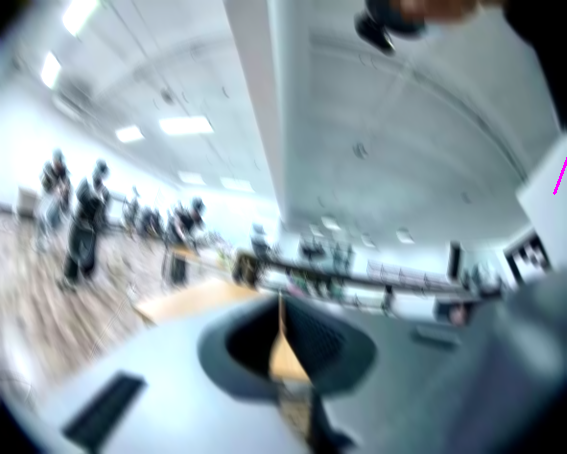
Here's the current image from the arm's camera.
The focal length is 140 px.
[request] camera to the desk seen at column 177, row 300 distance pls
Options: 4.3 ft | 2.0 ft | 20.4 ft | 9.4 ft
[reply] 2.0 ft
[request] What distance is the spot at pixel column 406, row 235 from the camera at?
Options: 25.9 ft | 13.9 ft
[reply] 13.9 ft
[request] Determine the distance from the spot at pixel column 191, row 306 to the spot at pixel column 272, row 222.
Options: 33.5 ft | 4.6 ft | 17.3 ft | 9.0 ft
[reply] 17.3 ft
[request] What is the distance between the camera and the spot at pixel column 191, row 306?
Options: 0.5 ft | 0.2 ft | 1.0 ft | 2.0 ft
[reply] 2.0 ft
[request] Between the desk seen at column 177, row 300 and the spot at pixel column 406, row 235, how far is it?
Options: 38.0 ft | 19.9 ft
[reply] 19.9 ft
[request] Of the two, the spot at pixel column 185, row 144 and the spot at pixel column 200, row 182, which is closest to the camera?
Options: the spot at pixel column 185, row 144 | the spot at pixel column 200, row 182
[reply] the spot at pixel column 185, row 144
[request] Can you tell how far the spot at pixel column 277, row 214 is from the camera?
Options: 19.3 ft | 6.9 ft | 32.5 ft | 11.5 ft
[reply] 19.3 ft
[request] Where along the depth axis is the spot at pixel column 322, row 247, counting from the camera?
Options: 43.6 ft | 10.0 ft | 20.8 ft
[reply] 20.8 ft
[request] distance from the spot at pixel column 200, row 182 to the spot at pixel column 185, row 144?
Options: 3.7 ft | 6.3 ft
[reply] 6.3 ft
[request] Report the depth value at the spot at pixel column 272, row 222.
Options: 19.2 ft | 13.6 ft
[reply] 19.2 ft
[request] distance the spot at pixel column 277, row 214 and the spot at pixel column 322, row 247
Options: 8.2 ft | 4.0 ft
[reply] 8.2 ft
